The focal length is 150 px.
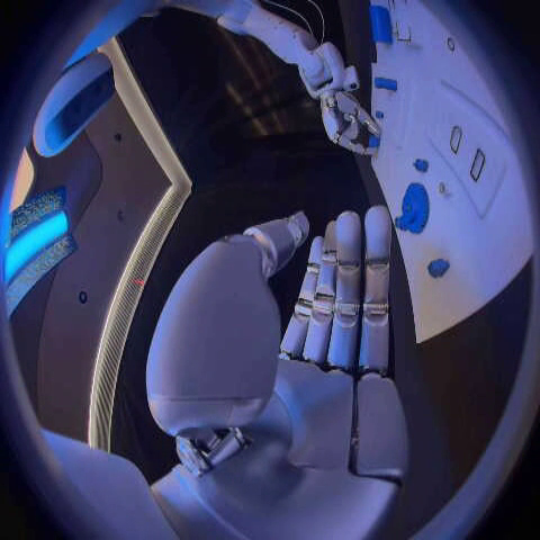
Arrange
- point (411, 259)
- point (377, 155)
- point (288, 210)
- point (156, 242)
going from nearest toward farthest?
point (411, 259) < point (377, 155) < point (288, 210) < point (156, 242)

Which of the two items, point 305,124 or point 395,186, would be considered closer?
point 395,186

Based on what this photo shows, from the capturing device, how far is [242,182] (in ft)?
4.156

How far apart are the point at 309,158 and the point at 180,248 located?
1276 millimetres

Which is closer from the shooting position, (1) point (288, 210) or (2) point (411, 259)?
(2) point (411, 259)

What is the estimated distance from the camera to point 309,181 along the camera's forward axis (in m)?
0.960

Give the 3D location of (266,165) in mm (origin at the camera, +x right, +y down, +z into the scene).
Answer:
(-65, -724, 1221)

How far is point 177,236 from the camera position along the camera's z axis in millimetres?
1382

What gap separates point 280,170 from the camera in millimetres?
1127

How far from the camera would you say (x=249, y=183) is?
1219 mm

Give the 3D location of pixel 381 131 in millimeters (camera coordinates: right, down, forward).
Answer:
(231, -237, 227)

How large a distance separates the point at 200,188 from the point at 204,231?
0.669 m

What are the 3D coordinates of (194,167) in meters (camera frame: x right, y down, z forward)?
(-0.955, -0.989, 1.544)

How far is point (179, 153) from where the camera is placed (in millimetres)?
1434

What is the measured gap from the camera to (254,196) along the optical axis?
1.133 meters

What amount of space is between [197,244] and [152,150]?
1166mm

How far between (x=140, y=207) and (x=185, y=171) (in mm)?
653

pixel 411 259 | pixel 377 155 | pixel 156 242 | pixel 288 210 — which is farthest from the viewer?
pixel 156 242

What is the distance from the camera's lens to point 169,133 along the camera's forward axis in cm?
125.4

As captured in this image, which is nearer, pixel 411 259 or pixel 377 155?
pixel 411 259

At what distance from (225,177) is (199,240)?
62.1cm

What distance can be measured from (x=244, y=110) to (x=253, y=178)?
51.0 centimetres

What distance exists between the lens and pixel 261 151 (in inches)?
51.19
